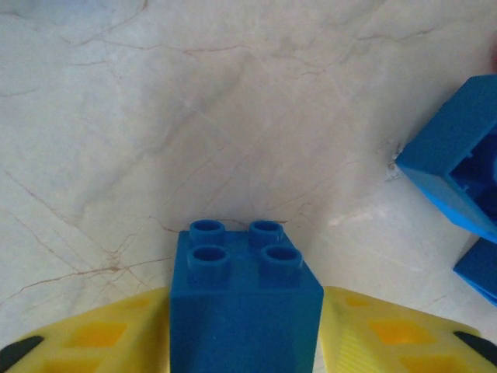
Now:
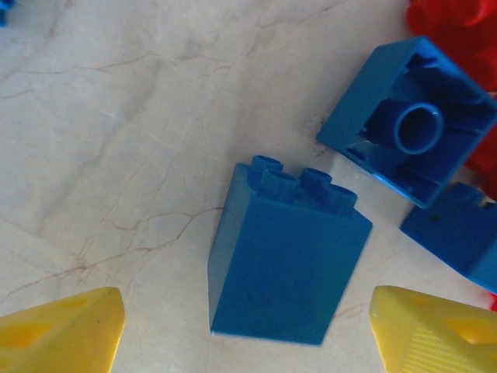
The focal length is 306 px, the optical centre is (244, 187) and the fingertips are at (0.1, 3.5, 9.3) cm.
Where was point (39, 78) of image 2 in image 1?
[120, 50]
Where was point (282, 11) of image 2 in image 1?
[381, 26]
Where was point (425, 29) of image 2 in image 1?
out of view
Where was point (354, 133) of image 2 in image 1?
[459, 157]
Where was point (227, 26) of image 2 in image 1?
[324, 31]
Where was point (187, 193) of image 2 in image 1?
[247, 201]
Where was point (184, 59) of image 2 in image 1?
[275, 57]
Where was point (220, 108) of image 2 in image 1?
[300, 114]
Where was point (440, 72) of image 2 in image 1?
out of view
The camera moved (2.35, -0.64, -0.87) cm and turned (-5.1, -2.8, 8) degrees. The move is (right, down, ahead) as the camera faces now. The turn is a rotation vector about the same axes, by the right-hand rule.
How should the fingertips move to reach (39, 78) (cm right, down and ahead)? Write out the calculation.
In image 1: (120, 50)
Lens distortion: small
Corrected for the turn = (120, 50) rotated by (5.1, 2.8, -8) degrees = (112, 38)
Disparity in x = 112 − 39 = 73 px
Pixels from centre = 112 − 244 = -132 px
Depth = (focal length × move right − pixels from centre × move ahead) ÷ disparity = (306 × 2.35 − (-132) × (-0.87)) ÷ 73 = (719.1 − 114.84) ÷ 73 = 604.26 ÷ 73 = 8.3 cm
Right of the camera = (x − centre x) × depth ÷ focal length = (39 − 244) × 8.3 ÷ 306 = -5.6 cm
Down from the camera = (y − centre y) × depth ÷ focal length = (78 − 187) × 8.3 ÷ 306 = -3.0 cm
From the fingertips = (right, down, depth) − fingertips = (-5.6, -3.0, 8.3) − (0.1, 3.5, 9.3) = (-5.7, -6.5, -1.0) cm
Between the fingers? no
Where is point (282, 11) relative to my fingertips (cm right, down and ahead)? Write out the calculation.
In image 1: (381, 26)
Lens distortion: small
Corrected for the turn = (381, 26) rotated by (5.1, 2.8, -8) degrees = (380, -35)
Disparity in x = 380 − 282 = 98 px
Pixels from centre = 380 − 244 = 136 px
Depth = (focal length × move right − pixels from centre × move ahead) ÷ disparity = (306 × 2.35 − 136 × (-0.87)) ÷ 98 = (719.1 − (-118.32)) ÷ 98 = 837.42 ÷ 98 = 8.5 cm
Right of the camera = (x − centre x) × depth ÷ focal length = (282 − 244) × 8.5 ÷ 306 = 1.1 cm
Down from the camera = (y − centre y) × depth ÷ focal length = (11 − 187) × 8.5 ÷ 306 = -4.9 cm
From the fingertips = (right, down, depth) − fingertips = (1.1, -4.9, 8.5) − (0.1, 3.5, 9.3) = (1.0, -8.4, -0.8) cm
Between the fingers? no
